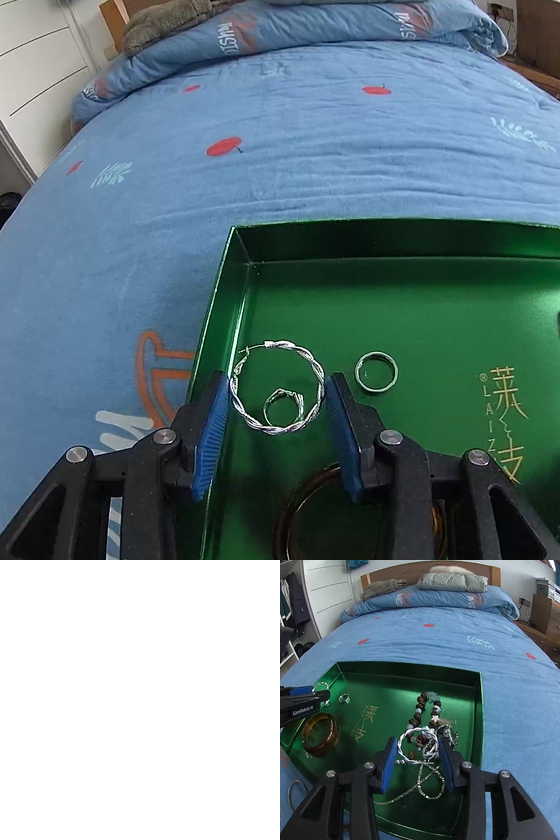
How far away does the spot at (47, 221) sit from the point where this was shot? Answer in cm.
35.9
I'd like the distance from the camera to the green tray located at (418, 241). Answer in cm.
16.0
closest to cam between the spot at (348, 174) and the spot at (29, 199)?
spot at (348, 174)
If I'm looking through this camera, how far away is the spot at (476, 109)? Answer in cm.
31.4
